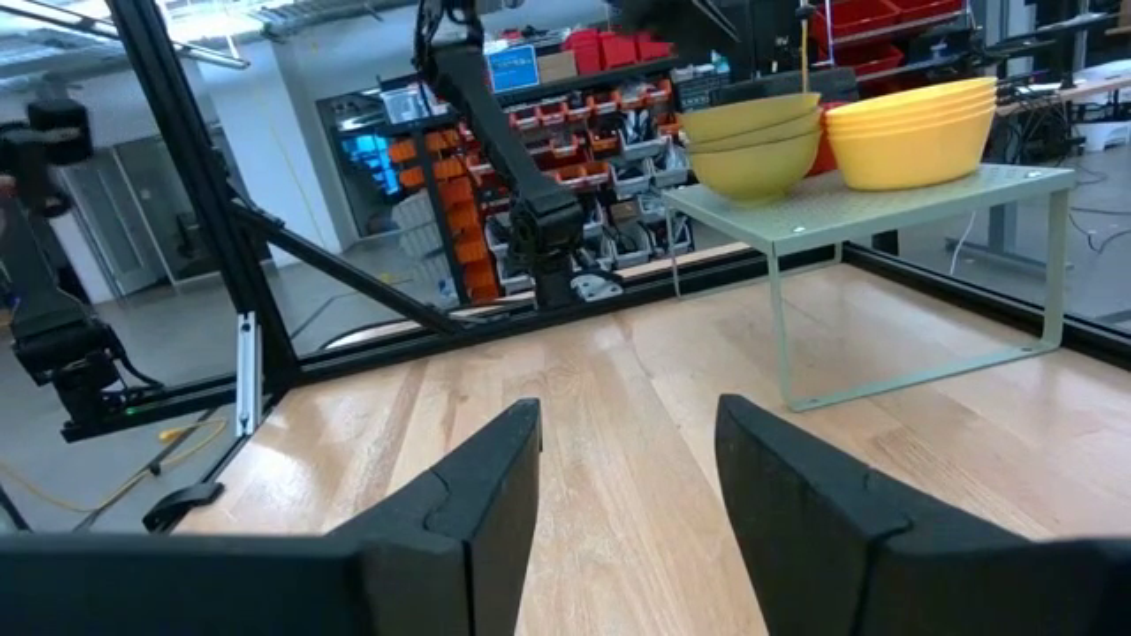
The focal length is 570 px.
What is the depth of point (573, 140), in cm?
225.8
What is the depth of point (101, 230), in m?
4.380
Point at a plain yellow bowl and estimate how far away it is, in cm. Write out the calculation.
Location: (751, 174)
Opposite edges: (701, 181), (811, 162)
Size in pixels = √((811 − 701)² + (181 − 162)²) = 112 px
Physical size ≈ 9.1 cm
Distance = focal length × physical size / size in pixels = 570 × 9.1 / 112 = 46.3 cm
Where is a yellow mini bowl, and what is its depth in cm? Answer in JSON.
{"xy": [944, 94], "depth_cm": 39.6}
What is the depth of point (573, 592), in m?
0.316
